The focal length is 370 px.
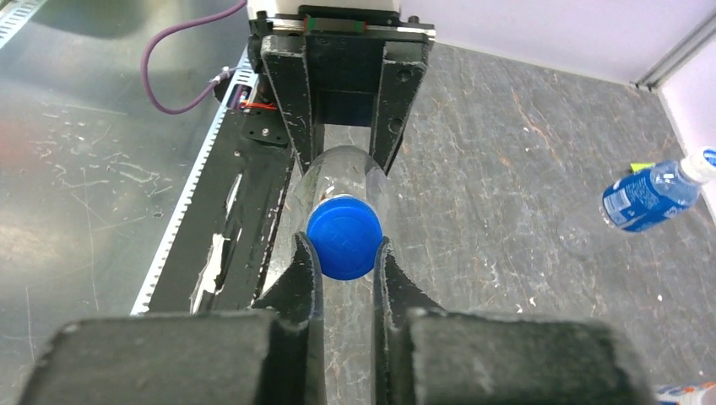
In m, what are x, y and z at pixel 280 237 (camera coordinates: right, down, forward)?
(-0.097, 0.044, 0.471)

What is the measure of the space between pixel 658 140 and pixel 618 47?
224 mm

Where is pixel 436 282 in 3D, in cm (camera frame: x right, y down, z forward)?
(10.4, 10.2, 47.6)

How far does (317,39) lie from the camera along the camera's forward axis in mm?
177

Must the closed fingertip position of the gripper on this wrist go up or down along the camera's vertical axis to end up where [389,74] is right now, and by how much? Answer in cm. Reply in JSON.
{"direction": "up", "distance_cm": 7.9}

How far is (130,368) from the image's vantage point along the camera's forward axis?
0.031 meters

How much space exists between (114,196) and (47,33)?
33.7cm

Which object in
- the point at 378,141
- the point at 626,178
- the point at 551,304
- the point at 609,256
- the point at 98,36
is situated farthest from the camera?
the point at 98,36

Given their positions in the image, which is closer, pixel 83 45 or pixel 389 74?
pixel 389 74

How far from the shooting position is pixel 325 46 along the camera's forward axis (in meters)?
0.182

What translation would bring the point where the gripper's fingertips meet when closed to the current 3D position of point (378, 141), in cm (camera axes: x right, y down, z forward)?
(1.4, -5.2, 5.9)

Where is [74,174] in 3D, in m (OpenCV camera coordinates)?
(-0.363, -0.038, 0.466)

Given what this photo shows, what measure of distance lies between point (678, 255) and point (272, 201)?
0.621m

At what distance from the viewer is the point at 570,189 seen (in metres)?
0.591

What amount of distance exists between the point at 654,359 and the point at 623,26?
63.2 centimetres

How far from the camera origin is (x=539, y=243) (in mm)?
530

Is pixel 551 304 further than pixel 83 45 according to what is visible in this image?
No

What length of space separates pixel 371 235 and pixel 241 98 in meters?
0.513

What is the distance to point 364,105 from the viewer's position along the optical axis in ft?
0.760

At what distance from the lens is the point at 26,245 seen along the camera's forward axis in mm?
415

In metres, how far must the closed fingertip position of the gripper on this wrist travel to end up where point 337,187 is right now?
0.040

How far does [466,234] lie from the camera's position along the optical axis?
20.41 inches

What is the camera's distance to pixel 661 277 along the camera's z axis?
53.5 centimetres

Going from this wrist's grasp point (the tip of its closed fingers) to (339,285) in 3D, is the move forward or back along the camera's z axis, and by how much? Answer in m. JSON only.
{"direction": "back", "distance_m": 0.056}

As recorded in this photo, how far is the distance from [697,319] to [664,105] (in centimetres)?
46.5

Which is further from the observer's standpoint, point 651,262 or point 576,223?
point 651,262

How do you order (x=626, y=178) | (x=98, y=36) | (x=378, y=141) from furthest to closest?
1. (x=98, y=36)
2. (x=626, y=178)
3. (x=378, y=141)
